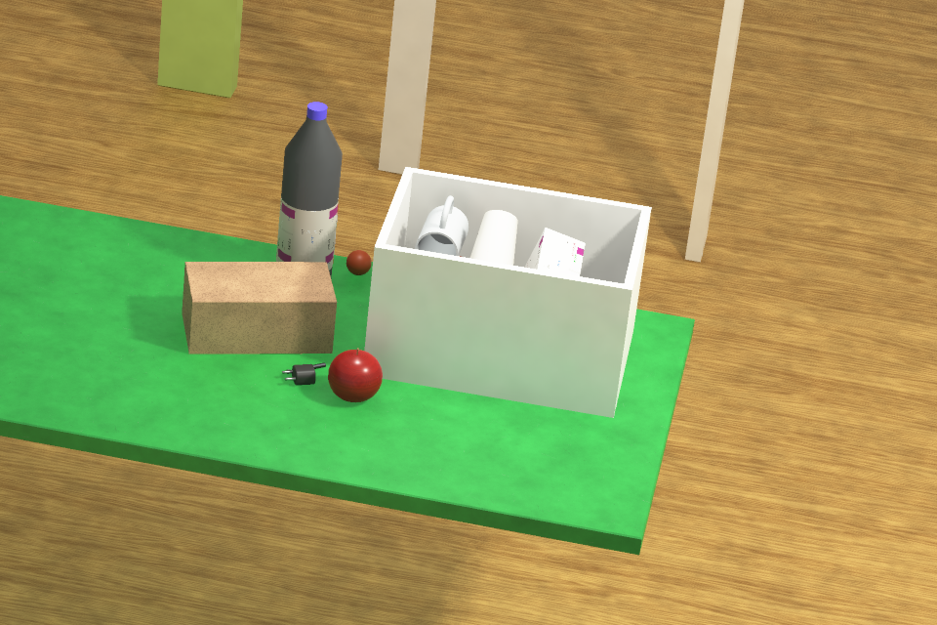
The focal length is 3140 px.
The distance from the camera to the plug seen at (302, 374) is 15.2 feet.
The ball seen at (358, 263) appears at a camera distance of 16.1 feet.
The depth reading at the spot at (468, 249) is 15.8 feet.
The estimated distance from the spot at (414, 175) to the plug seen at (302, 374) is 1.2 feet.
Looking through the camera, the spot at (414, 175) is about 15.7 feet away.
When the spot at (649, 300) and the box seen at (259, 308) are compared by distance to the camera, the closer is the box seen at (259, 308).
